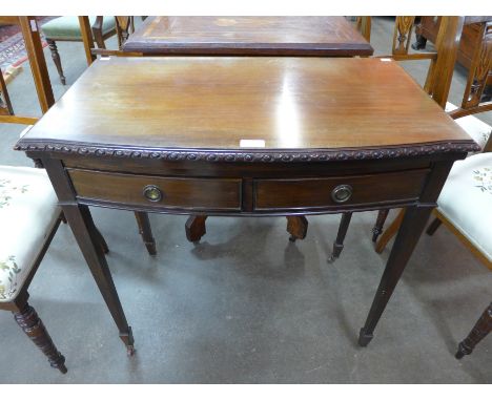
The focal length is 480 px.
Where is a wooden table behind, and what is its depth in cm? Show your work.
Position in the image: (249, 36)
Edge pixels: (131, 36), (369, 44)
Span in pixels = sqrt((369 - 131)^2 + (44 - 36)^2) = 238 px
Actual span ≈ 70.7 cm
Distance from the camera = focal length * actual span / span in pixels = 480 * 70.7 / 238 = 142.6 cm
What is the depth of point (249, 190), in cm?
95.3
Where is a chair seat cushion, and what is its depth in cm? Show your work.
Position in the image: (72, 27)
Edge pixels: (42, 30), (115, 23)
Span in pixels = sqrt((115 - 42)^2 + (30 - 23)^2) = 73 px
Actual span ≈ 40.1 cm
Distance from the camera = focal length * actual span / span in pixels = 480 * 40.1 / 73 = 263.7 cm
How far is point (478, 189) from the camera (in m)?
1.26
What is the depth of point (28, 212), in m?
1.18
